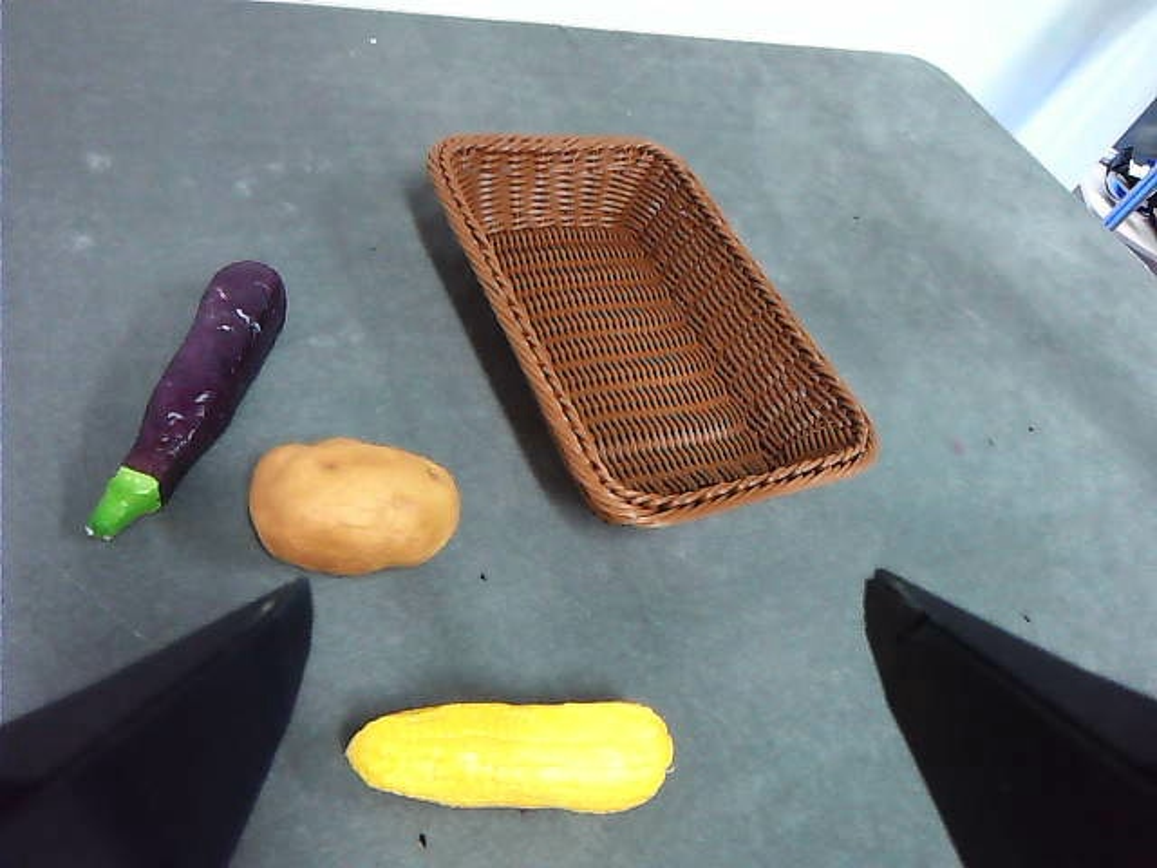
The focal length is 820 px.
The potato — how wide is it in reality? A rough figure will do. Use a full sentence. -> The potato has a width of 0.06 m.
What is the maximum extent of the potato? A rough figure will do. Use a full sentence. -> The real-world length of the potato comes to approximately 0.09 m.
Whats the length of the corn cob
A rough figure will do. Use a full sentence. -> End to end, the corn cob spans about 0.14 m.
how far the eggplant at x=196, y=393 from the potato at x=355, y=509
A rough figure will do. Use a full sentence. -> The Euclidean distance from the eggplant to the potato measures 0.10 m.
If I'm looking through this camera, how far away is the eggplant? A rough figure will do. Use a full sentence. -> The eggplant has a depth from the camera of 0.38 m.
